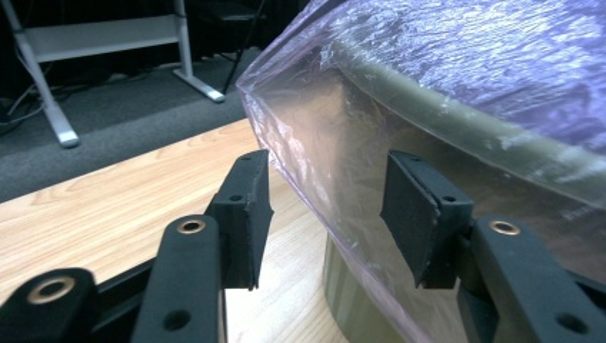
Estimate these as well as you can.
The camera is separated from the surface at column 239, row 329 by twenty-two centimetres.
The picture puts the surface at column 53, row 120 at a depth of one hundred forty-one centimetres.
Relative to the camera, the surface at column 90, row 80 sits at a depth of one hundred seventy-three centimetres.
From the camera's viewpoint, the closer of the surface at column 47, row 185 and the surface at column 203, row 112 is the surface at column 47, row 185.
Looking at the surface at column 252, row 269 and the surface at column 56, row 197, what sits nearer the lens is the surface at column 252, row 269.
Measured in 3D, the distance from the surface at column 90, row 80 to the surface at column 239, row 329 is two hundred centimetres.
